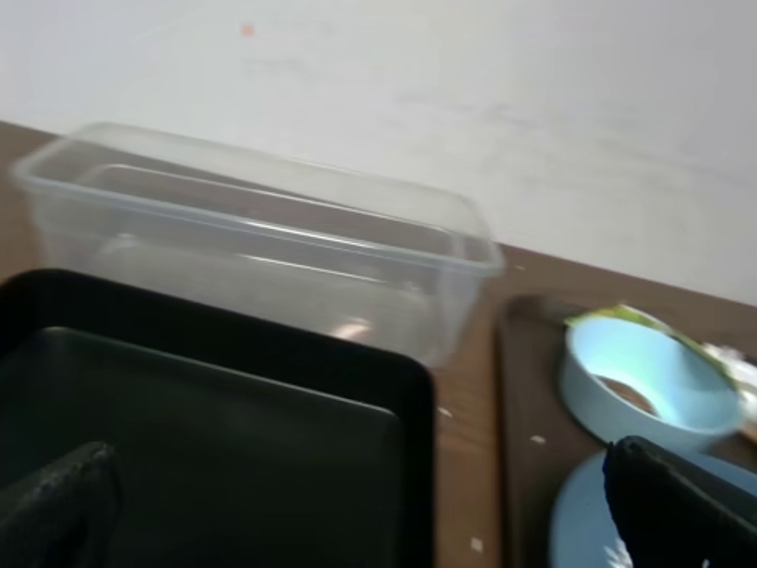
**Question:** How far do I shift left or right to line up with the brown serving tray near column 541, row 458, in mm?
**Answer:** It's 115mm to the right.

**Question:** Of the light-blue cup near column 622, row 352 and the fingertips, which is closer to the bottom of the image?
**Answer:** The fingertips are nearer the bottom of the image than the light-blue cup near column 622, row 352.

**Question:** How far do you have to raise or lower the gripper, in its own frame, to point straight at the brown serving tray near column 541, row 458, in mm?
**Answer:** It's 176mm down in the gripper's frame.

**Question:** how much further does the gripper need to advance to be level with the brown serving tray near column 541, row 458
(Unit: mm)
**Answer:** 179mm or so.

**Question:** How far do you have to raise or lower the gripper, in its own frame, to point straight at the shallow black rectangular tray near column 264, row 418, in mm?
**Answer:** Go 140mm down.

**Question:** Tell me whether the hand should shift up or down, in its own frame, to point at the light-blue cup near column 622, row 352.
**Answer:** It's down.

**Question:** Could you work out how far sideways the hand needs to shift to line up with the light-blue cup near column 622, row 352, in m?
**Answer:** 0.208m to the right or so.

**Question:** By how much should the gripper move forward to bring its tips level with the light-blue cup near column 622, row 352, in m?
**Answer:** Approx. 0.277m.

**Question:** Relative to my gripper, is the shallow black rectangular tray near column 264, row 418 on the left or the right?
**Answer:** Left, no doubt.

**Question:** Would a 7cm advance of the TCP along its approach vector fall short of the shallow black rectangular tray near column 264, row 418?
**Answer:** Yes.

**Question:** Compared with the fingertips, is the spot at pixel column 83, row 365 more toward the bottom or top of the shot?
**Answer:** The spot at pixel column 83, row 365 is nearer the top of the shot than the fingertips.

